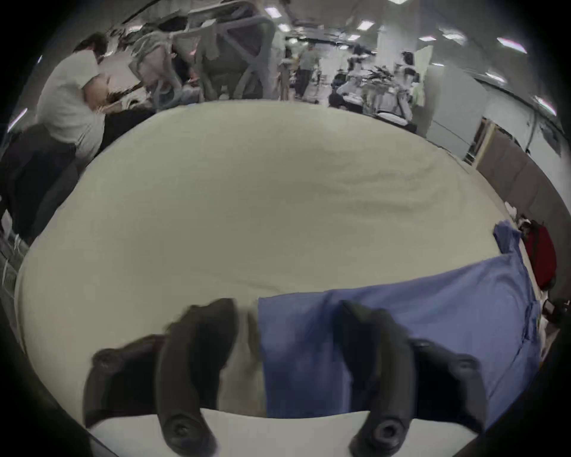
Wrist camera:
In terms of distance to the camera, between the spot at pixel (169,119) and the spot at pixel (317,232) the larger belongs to the spot at pixel (169,119).
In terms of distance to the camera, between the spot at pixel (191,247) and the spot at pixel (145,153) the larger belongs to the spot at pixel (145,153).
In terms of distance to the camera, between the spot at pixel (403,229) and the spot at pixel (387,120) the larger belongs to the spot at pixel (387,120).
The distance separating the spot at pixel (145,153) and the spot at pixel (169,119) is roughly 36.0 cm.
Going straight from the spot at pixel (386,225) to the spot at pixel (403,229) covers 2.4 cm.
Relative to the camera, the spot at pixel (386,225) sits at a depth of 16.8 cm.
